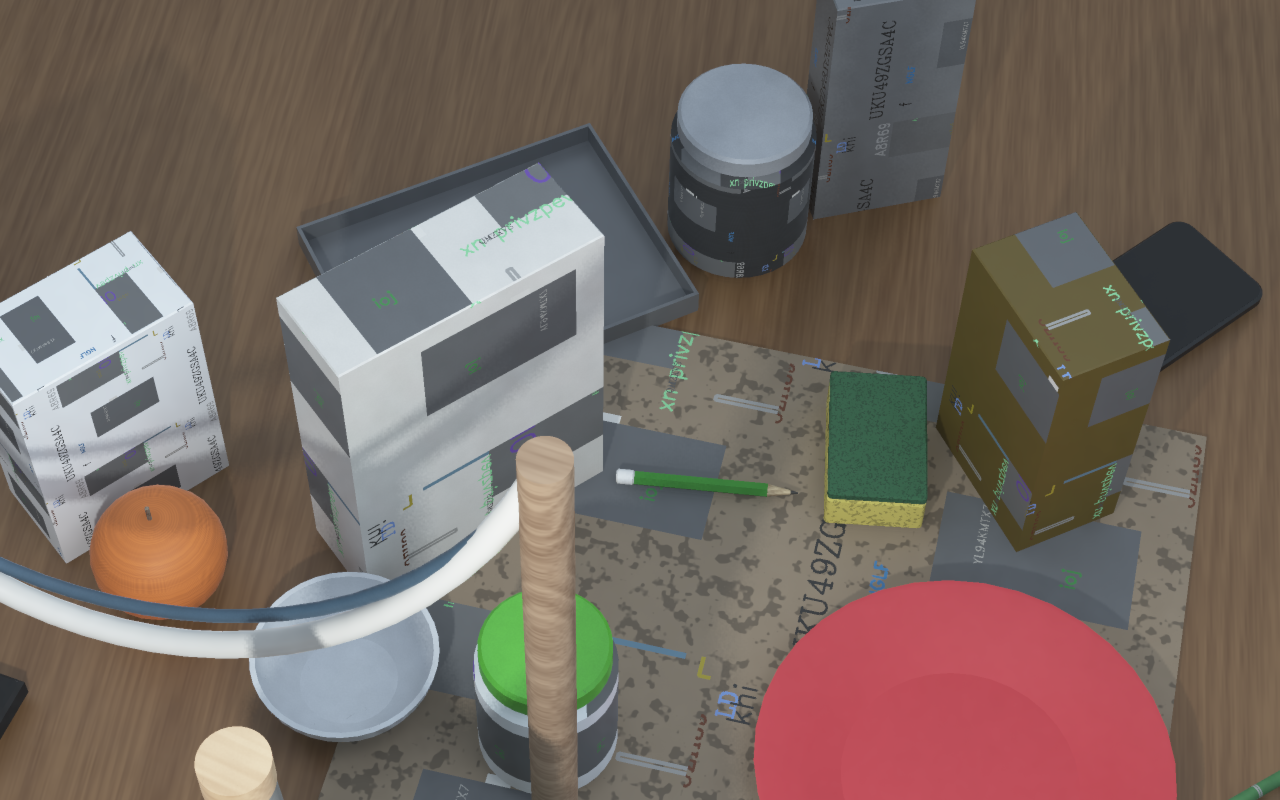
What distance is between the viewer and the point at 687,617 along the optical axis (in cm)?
131.4

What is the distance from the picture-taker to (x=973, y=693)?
128.5 cm

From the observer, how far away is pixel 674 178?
1.416 metres

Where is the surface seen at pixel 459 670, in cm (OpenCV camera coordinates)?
(-9.8, 14.6, 129.2)

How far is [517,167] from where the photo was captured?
150.0 cm

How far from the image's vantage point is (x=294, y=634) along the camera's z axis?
3.403ft

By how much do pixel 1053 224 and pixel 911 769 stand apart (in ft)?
0.975

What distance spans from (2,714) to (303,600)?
0.548ft

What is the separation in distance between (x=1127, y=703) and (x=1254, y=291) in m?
0.308

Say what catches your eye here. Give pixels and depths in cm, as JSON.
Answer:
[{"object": "pencil", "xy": [699, 483], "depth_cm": 135.6}]

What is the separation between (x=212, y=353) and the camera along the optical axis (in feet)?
4.647

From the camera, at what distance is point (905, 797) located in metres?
1.248

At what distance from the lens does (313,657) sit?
4.235 feet

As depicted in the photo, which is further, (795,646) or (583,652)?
(795,646)

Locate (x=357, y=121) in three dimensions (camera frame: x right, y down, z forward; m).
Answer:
(-0.180, -0.178, 1.525)

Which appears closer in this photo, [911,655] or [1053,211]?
[911,655]

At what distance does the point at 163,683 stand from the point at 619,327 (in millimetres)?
338

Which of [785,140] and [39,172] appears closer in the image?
[785,140]
